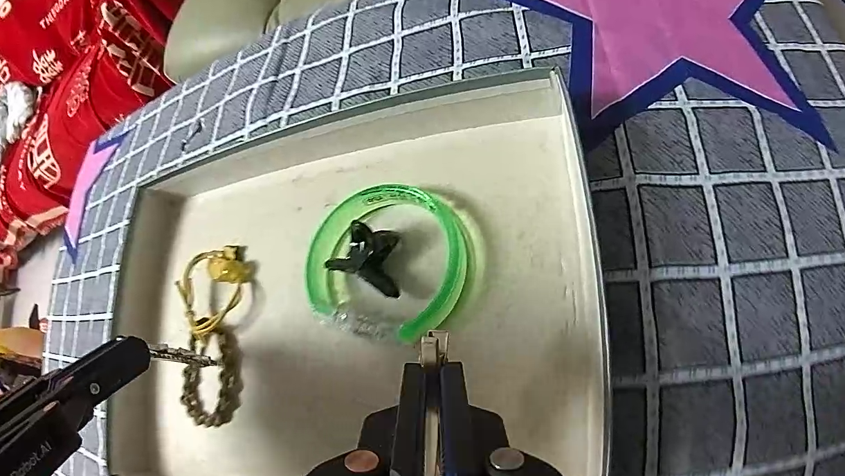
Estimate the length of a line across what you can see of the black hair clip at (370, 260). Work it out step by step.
True size: about 2.4 cm
Opposite edges: (362, 279), (384, 231)
Apparent size = sqrt((384 - 362)^2 + (279 - 231)^2) = 53 px
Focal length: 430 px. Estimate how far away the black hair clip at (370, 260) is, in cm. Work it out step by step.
Depth = focal length * true size / apparent size = 430 * 2.4 / 53 = 19.5 cm
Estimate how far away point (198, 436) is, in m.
0.219
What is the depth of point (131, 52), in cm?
64.6
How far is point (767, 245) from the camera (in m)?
0.144
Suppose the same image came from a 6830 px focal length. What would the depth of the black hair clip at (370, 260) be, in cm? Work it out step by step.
Depth = focal length * true size / apparent size = 6830 * 2.4 / 53 = 309.3 cm
